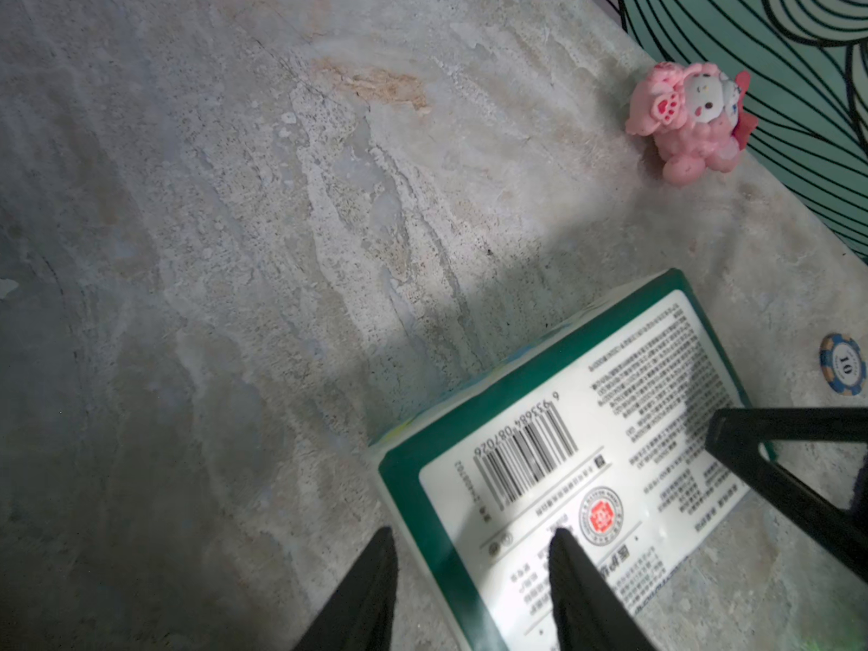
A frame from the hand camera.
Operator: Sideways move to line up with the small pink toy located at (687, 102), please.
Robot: 11.8 centimeters right
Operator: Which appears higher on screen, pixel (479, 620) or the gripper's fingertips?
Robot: the gripper's fingertips
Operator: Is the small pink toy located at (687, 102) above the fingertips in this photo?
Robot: yes
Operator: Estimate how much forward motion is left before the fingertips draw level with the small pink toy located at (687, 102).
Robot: 16.9 centimeters
